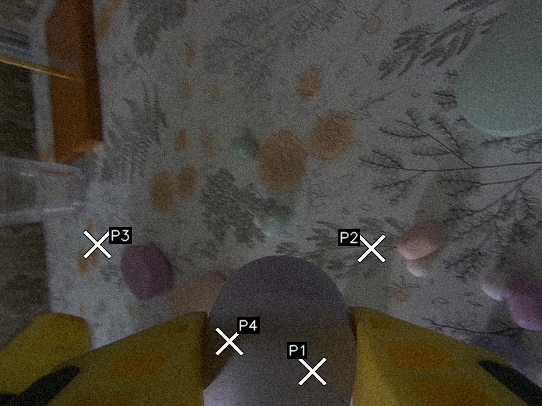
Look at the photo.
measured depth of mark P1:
7.8cm.
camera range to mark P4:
7.8cm.
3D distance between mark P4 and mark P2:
12.6cm.
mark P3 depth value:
41.5cm.
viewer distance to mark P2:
18.6cm.
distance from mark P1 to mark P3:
40.9cm.
